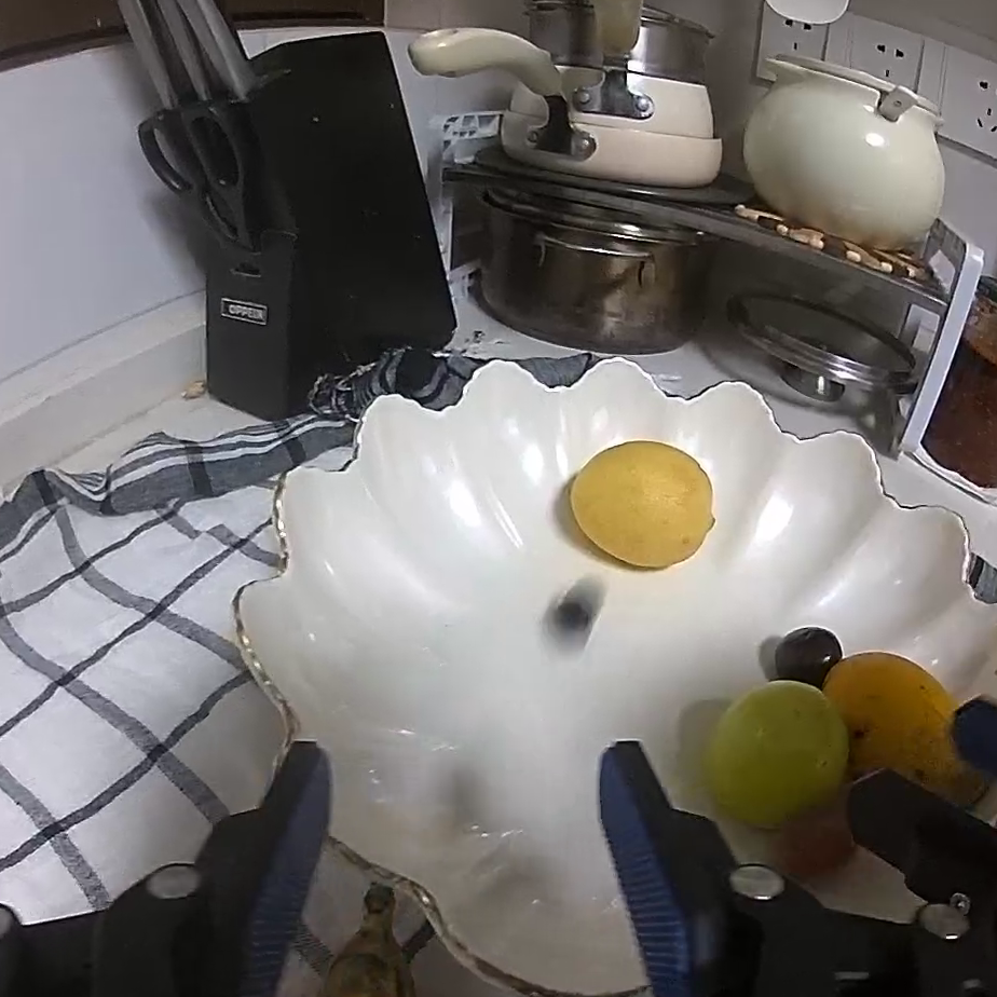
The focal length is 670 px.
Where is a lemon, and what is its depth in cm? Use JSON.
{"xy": [642, 503], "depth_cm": 26.0}
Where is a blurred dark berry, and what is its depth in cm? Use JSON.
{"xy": [572, 611], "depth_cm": 27.5}
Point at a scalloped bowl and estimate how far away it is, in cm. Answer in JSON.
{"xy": [850, 503], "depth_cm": 27.3}
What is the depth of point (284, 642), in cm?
19.2
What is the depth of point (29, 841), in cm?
19.1
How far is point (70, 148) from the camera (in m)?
0.27
